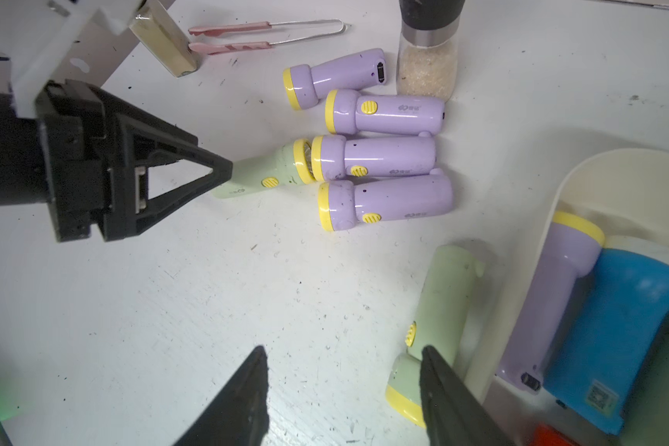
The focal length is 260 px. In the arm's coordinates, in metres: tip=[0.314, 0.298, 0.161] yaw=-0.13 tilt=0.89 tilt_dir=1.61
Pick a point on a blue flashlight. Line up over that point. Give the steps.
Blue flashlight: at (618, 324)
Where the gripper would land: (378, 343)
Error right in the picture ≈ 0.160 m
Error up in the picture ≈ 0.015 m
Picture right, in the arm's axes = (cos(yaw), sin(yaw)) = (cos(-0.13), sin(-0.13)) = (0.992, -0.130)
Picture up, in the arm's axes = (-sin(yaw), cos(yaw)) = (0.130, 0.992)
Move = error right × picture right + error up × picture up = 0.160 × (0.992, -0.130) + 0.015 × (0.130, 0.992) = (0.161, -0.006) m
Goal = tip + move = (0.314, 0.298) + (0.161, -0.006) = (0.475, 0.292) m
Distance to move = √(0.161² + (-0.006)²) = 0.161 m
Lined up already (within 0.02 m)? 0.161 ≥ 0.02, so no
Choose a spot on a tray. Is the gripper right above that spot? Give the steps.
Tray: at (602, 162)
Where the gripper would land: (378, 343)
Error right in the picture ≈ 0.162 m
Error up in the picture ≈ 0.110 m
Picture right, in the arm's axes = (cos(yaw), sin(yaw)) = (cos(-0.13), sin(-0.13)) = (0.992, -0.130)
Picture up, in the arm's axes = (-sin(yaw), cos(yaw)) = (0.130, 0.992)
Move = error right × picture right + error up × picture up = 0.162 × (0.992, -0.130) + 0.110 × (0.130, 0.992) = (0.175, 0.088) m
Goal = tip + move = (0.314, 0.298) + (0.175, 0.088) = (0.489, 0.386) m
Distance to move = √(0.175² + 0.088²) = 0.196 m
Lined up (within 0.02 m)? 0.196 ≥ 0.02, so no
